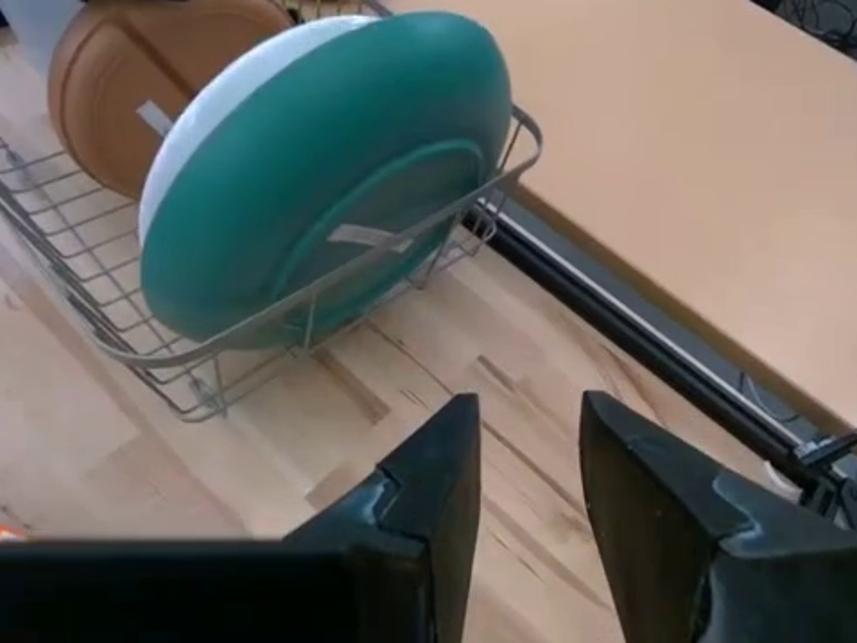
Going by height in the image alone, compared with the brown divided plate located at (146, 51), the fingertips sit lower.
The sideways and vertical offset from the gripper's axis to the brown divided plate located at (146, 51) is 0.221 m left and 0.087 m up.
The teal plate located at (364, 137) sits 0.188 m from the gripper's fingertips.
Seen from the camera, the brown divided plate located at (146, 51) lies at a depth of 0.359 m.
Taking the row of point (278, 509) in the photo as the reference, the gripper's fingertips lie above it.
